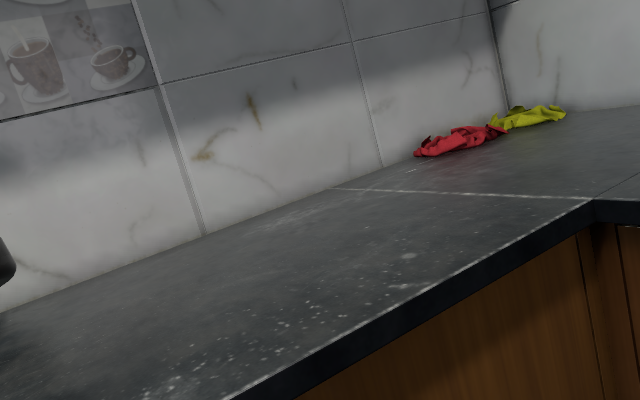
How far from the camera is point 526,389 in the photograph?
0.59 m

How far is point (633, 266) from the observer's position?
23.85 inches

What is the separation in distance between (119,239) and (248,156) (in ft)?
0.97

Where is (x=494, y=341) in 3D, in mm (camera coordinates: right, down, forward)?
(195, 158, 562)

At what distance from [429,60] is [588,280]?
0.76 meters

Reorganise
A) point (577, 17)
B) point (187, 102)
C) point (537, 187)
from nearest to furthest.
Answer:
point (537, 187)
point (187, 102)
point (577, 17)

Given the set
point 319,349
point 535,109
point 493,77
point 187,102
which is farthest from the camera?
point 493,77

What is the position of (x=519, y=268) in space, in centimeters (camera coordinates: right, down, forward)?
(22.9, 7.9, 57.7)

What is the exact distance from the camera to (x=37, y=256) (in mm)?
850

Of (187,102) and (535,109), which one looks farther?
(535,109)

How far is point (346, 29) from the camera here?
1.13 meters

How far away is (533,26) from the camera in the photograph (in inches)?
49.31

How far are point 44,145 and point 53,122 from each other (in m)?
0.04

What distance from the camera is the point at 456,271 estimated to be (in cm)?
49.5

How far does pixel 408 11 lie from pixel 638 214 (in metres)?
0.82

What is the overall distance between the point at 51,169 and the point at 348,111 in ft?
2.02

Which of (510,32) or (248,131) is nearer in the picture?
(248,131)

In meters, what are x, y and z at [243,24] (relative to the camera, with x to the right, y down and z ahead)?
(-0.154, -0.353, 1.013)

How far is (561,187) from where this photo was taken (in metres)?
0.67

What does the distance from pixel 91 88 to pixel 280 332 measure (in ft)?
2.08

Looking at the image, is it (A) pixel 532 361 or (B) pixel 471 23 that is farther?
(B) pixel 471 23

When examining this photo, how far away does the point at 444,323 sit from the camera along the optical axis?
0.52 meters

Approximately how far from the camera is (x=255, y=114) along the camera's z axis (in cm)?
103.4
